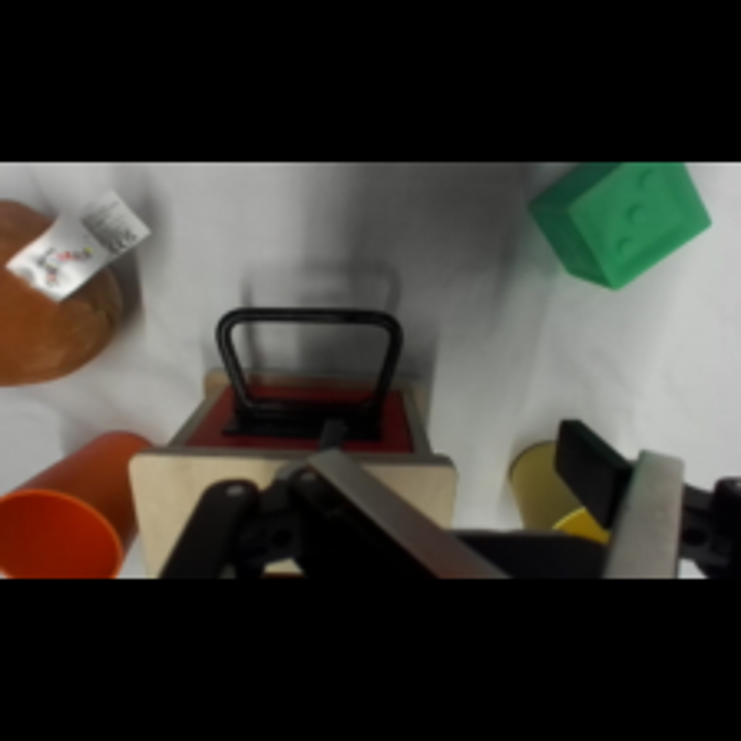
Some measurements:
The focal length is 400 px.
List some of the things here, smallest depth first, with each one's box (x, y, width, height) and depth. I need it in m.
- brown plush toy: [0, 202, 122, 185]; 0.204 m
- green block: [529, 162, 182, 126]; 0.208 m
- yellow cup: [509, 443, 100, 103]; 0.263 m
- orange cup: [0, 433, 152, 146]; 0.297 m

